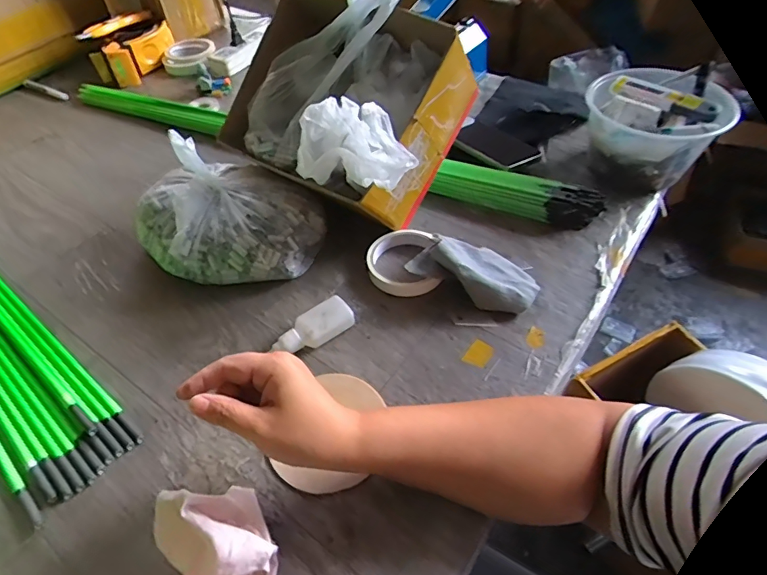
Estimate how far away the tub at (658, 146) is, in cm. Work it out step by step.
Opposite edges: (586, 122), (739, 121)
Physical size ≈ 18.5 cm
Apparent size = sqrt((739 - 586)^2 + (122 - 121)^2) = 153 px
Focal length ≈ 470 px
Distance = focal length * physical size / apparent size = 470 * 18.5 / 153 = 56.8 cm
